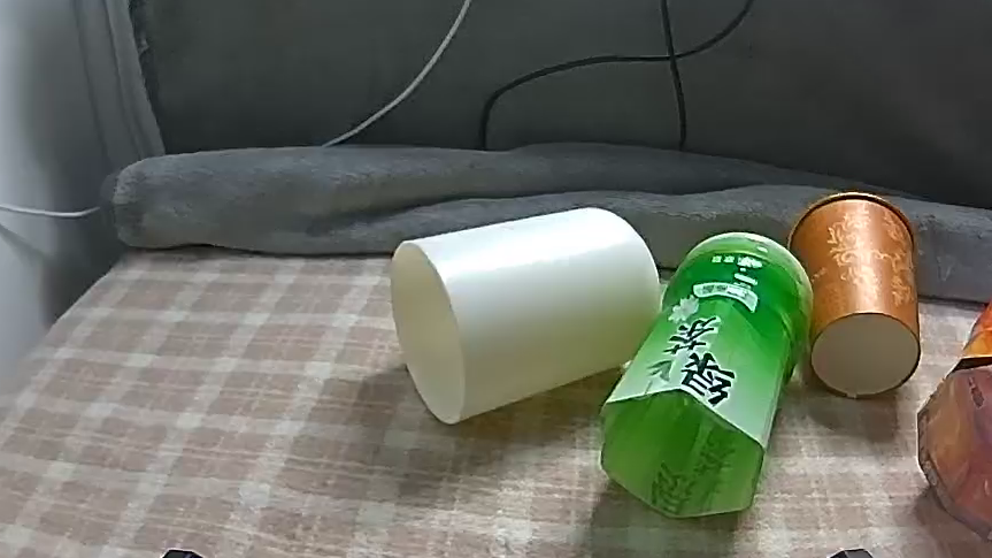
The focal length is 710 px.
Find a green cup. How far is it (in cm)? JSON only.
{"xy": [705, 381], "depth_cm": 22.2}
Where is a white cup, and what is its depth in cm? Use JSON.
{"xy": [521, 312], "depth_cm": 25.7}
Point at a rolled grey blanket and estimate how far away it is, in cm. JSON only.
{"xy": [647, 185], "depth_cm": 38.3}
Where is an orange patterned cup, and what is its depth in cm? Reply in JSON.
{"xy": [860, 306], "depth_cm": 27.8}
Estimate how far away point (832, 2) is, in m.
0.33
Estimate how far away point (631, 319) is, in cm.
28.3
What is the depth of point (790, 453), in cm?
27.7
